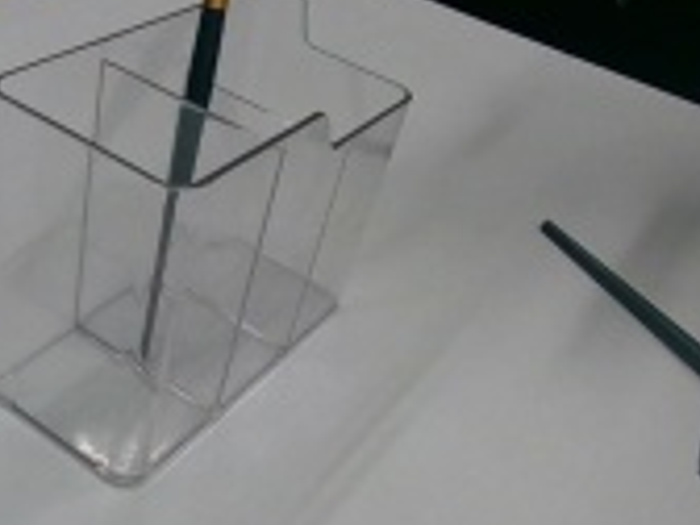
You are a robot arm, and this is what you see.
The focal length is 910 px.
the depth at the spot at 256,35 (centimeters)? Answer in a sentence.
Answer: From the lens, the spot at 256,35 is about 30.8 centimeters away.
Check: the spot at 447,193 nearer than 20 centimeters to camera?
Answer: no
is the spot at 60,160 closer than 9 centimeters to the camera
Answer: no
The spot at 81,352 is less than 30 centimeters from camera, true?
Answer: yes
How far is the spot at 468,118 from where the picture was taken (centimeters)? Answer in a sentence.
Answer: From the lens, the spot at 468,118 is about 51.1 centimeters away.
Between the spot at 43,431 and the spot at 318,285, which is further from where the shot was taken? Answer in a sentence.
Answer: Of the spot at 318,285 and the spot at 43,431, the camera is farther from the spot at 318,285.
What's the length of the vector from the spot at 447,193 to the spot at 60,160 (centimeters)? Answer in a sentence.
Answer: The distance of the spot at 447,193 from the spot at 60,160 is about 25.8 centimeters.
